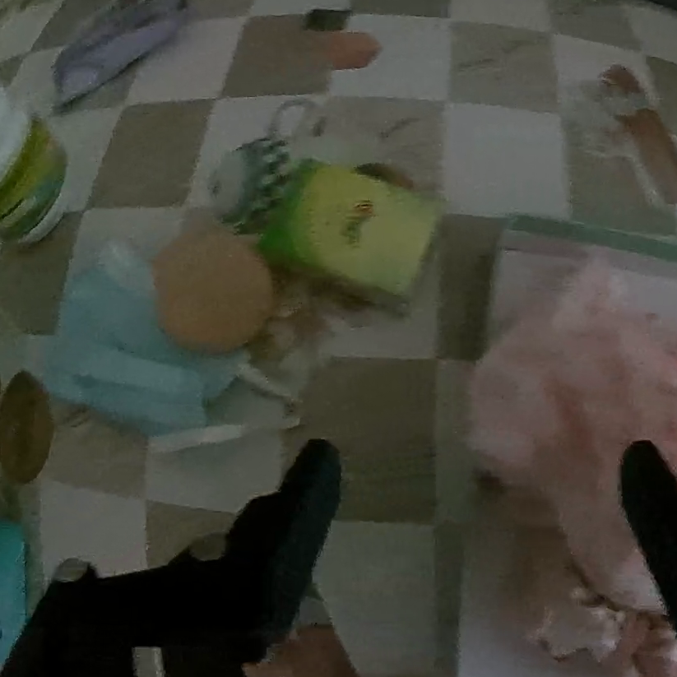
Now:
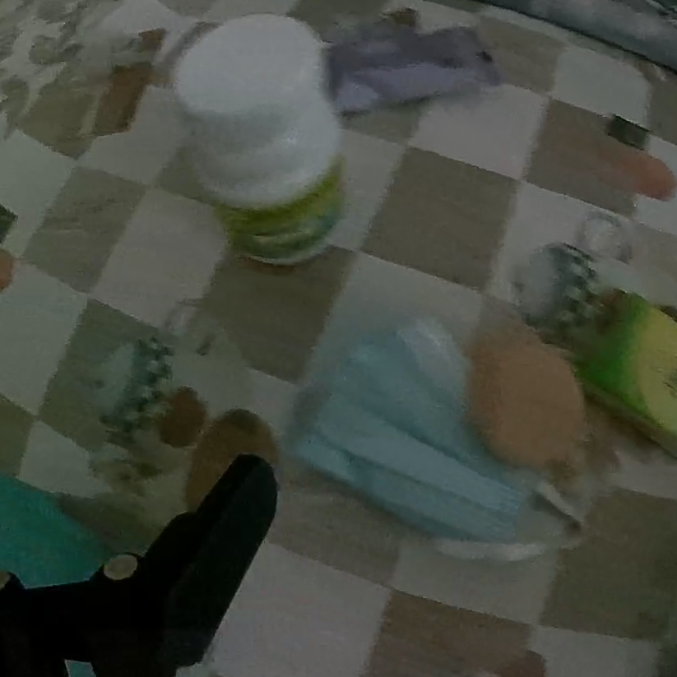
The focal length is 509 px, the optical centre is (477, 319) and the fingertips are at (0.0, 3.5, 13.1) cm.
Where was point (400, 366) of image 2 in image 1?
[103, 290]
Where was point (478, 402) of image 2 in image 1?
[161, 301]
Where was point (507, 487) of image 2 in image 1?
[189, 371]
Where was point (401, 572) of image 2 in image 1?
[149, 483]
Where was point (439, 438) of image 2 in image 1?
[136, 343]
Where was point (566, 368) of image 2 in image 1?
[244, 249]
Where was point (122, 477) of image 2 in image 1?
out of view
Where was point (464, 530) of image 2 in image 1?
[162, 422]
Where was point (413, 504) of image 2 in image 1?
[128, 409]
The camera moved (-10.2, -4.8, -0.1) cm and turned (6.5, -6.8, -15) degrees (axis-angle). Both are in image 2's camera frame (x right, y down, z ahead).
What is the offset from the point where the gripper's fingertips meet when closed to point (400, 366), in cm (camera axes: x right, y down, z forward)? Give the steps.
In image 1: (103, 290)
Lens distortion: too large to triangulate
Depth ~ 19.4 cm
Right of the camera = (x - centre x) * depth / focal length = (400 - 477) * 19.4 / 509 = -2.9 cm
Down from the camera = (y - centre y) * depth / focal length = (366 - 319) * 19.4 / 509 = 1.8 cm
From the fingertips = (right, down, depth) - fingertips = (-2.9, 1.8, 19.4) - (0.0, 3.5, 13.1) = (-2.9, -1.7, 6.3) cm
If I closed now, would that point be between the fingertips? no
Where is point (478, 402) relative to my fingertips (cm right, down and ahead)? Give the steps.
In image 1: (161, 301)
Lens distortion: too large to triangulate
Depth ~ 19.2 cm
Right of the camera = (x - centre x) * depth / focal length = (478 - 477) * 19.2 / 509 = 0.0 cm
Down from the camera = (y - centre y) * depth / focal length = (402 - 319) * 19.2 / 509 = 3.1 cm
From the fingertips = (right, down, depth) - fingertips = (0.0, 3.1, 19.2) - (0.0, 3.5, 13.1) = (0.0, -0.4, 6.1) cm
If I closed now, would that point be between the fingertips? no
